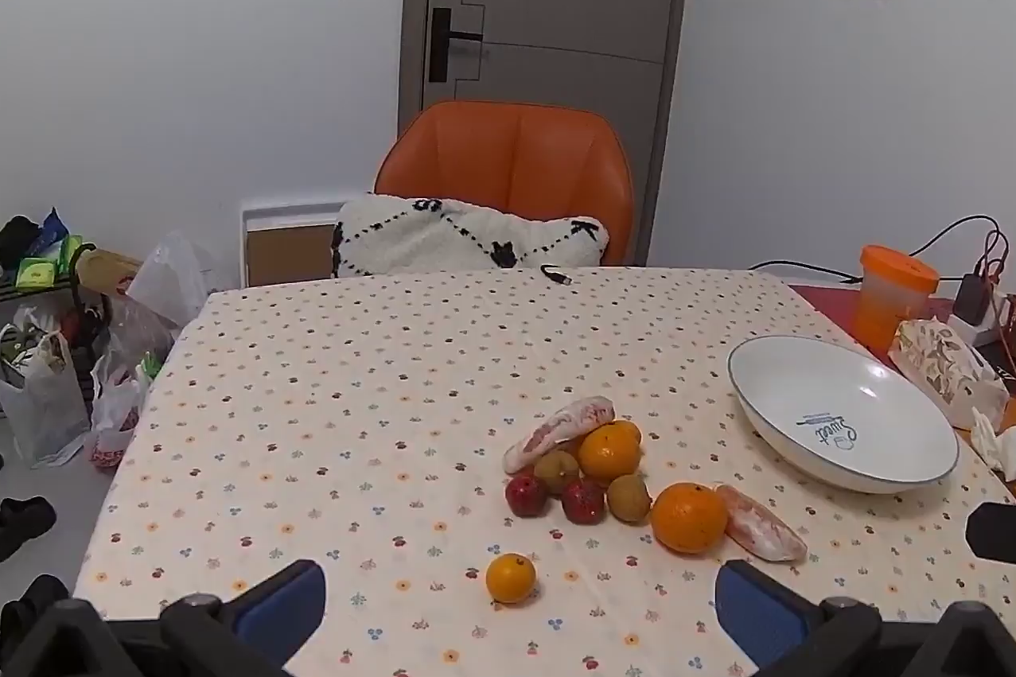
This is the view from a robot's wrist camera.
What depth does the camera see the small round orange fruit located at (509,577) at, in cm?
It's 28.5 centimeters away.
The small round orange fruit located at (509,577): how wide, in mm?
roughly 25 millimeters
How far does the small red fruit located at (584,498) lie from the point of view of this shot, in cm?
It's about 33.8 centimeters away.
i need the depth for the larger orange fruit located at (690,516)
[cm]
It's 31.7 centimeters away.
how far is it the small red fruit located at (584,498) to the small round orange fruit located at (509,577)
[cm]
Approximately 7.5 centimeters.
